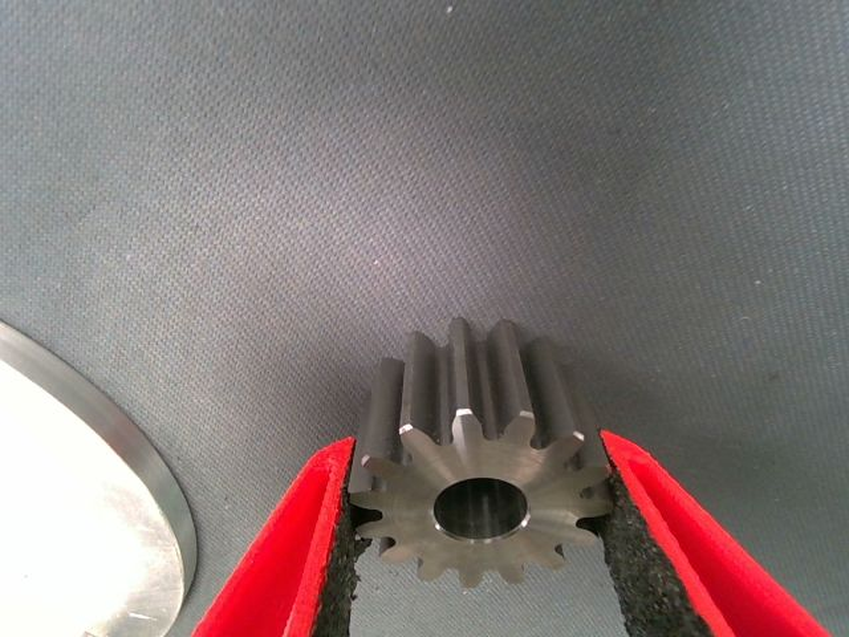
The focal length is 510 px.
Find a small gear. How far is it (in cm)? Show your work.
Pixel: (523, 465)
Opposite edges: (350, 495), (590, 417)
Size in the image = √((590 - 350)² + (495 - 417)²) = 252 px
True size ≈ 4.0 cm
Depth = focal length · true size / size in the image = 510 · 4.0 / 252 = 8.1 cm
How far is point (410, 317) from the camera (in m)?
0.09
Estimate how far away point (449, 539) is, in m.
0.08
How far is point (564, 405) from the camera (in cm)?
7.8
